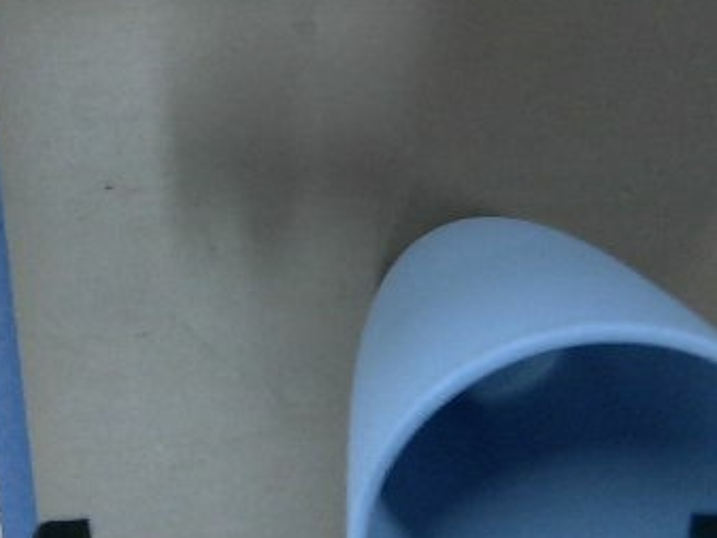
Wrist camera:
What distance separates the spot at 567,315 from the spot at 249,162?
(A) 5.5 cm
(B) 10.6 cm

B

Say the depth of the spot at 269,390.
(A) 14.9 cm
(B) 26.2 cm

B

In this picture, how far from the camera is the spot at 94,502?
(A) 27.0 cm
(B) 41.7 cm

A

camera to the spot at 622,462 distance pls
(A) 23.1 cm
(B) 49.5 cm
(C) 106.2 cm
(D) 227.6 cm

A

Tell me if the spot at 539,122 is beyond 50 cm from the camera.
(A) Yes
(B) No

B

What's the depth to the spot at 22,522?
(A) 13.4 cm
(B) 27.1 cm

B

